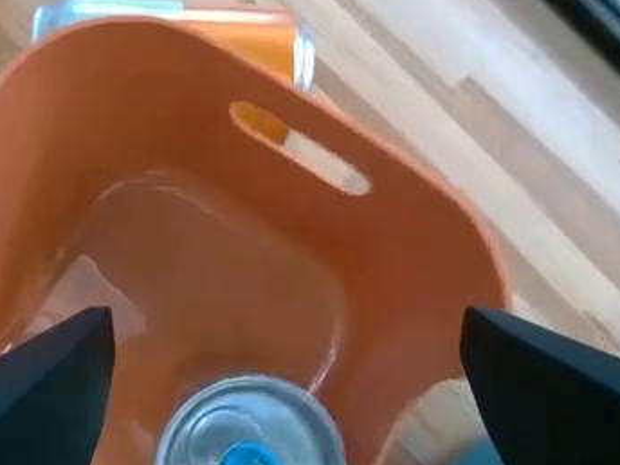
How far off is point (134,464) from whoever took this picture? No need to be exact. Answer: roughly 11 inches
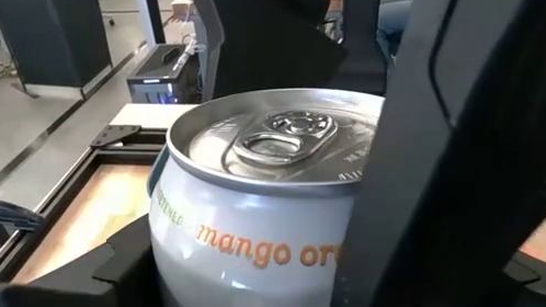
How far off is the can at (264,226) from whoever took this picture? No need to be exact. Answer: roughly 2 inches
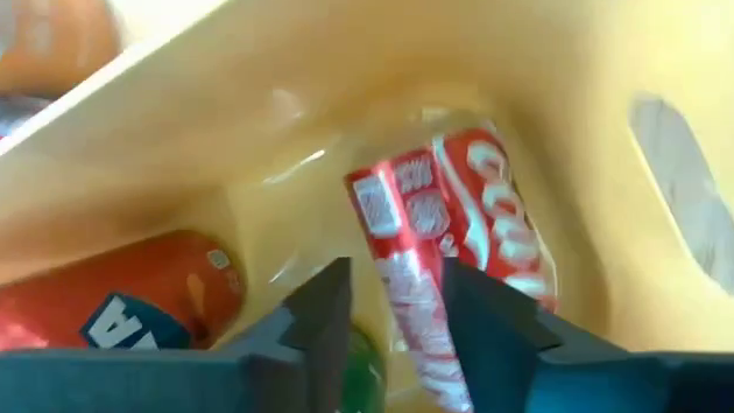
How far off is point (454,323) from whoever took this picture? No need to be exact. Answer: roughly 4 inches
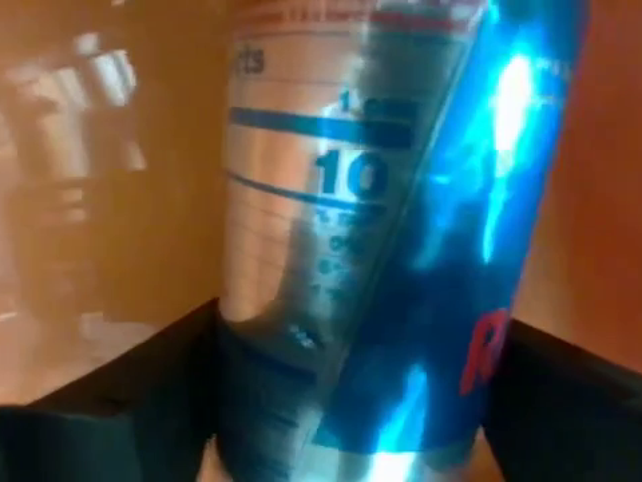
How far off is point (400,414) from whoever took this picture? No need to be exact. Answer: roughly 3 inches
